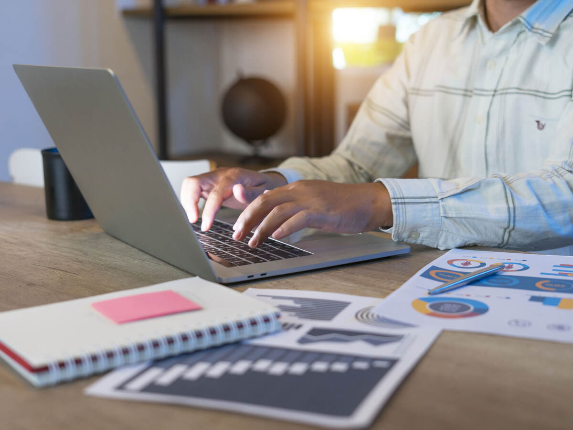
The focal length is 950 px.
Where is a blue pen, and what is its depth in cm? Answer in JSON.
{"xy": [468, 278], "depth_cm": 100.4}
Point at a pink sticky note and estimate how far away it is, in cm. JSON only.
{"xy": [144, 306], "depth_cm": 89.5}
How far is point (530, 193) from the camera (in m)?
1.200
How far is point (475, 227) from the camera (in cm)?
117.1
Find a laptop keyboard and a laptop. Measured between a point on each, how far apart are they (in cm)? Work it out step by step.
Laptop keyboard: pixel (240, 249), depth ≈ 112.1 cm
Laptop: pixel (151, 196), depth ≈ 100.6 cm
Difference across the image ≈ 10.7 cm
Depth difference = 112.1 − 100.6 = 11.5 cm
Distance = √(difference across the image² + depth difference²) = √(10.7² + 11.5²) = 15.7 cm
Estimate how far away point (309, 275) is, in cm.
104.8
